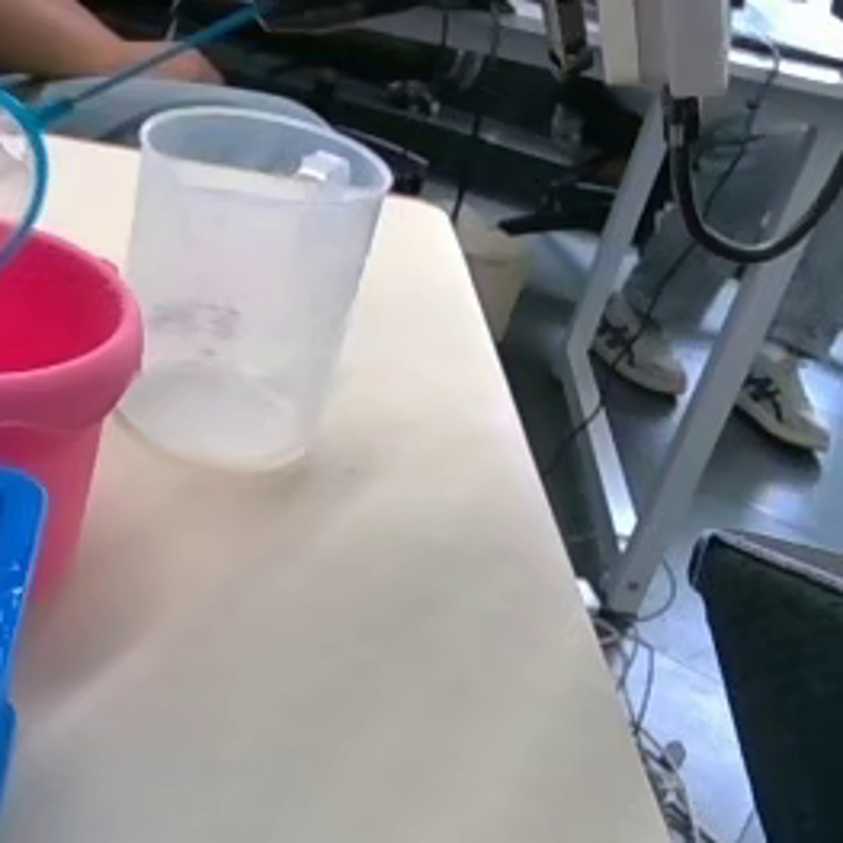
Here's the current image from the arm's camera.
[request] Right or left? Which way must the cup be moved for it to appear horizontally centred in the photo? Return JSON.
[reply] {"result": "right"}
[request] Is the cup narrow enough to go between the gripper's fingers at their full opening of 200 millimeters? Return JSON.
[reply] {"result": true}
